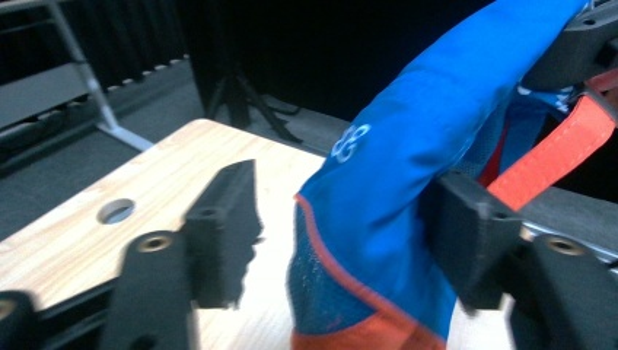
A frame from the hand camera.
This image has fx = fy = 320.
Which is nearer in depth, the spot at pixel (575, 253) or the spot at pixel (196, 137)?
Answer:
The spot at pixel (575, 253).
Locate the orange woven strap with one point.
Answer:
(551, 149)
